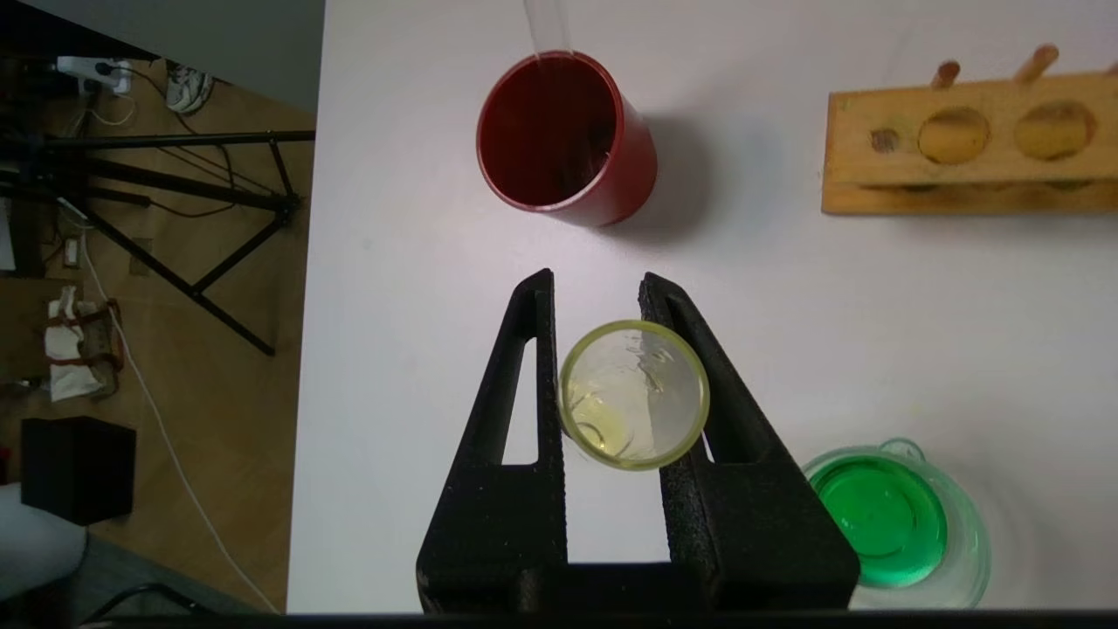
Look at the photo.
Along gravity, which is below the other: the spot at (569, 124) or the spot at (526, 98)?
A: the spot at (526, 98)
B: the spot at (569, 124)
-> B
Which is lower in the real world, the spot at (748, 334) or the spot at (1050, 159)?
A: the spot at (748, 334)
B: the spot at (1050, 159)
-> A
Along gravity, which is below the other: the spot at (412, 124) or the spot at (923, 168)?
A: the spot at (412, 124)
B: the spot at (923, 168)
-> A
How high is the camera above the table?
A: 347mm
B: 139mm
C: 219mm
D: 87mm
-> A
